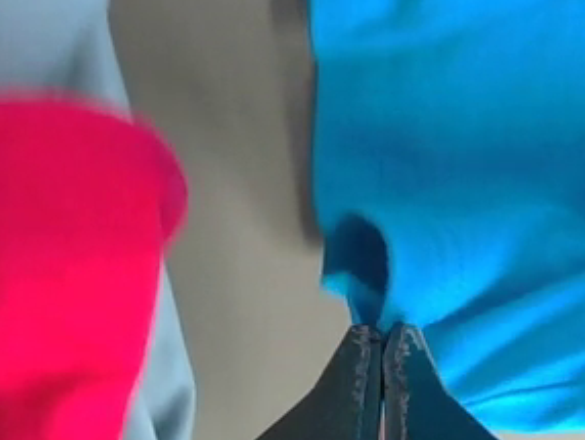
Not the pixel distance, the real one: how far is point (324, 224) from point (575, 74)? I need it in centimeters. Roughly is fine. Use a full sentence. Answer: The real-world distance between point (324, 224) and point (575, 74) is approximately 9 cm.
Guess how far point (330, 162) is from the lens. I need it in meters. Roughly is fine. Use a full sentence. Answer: Looking through the camera, point (330, 162) is about 0.23 m away.
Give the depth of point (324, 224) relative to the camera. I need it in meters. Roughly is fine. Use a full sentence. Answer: The z-distance from the camera to point (324, 224) is 0.24 m.
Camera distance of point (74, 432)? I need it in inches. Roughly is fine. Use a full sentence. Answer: From the viewpoint of this photo, point (74, 432) is 7 in away.
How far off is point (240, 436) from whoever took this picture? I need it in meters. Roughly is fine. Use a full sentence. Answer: In camera coordinates, point (240, 436) has a depth of 0.28 m.
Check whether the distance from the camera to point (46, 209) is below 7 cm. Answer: No
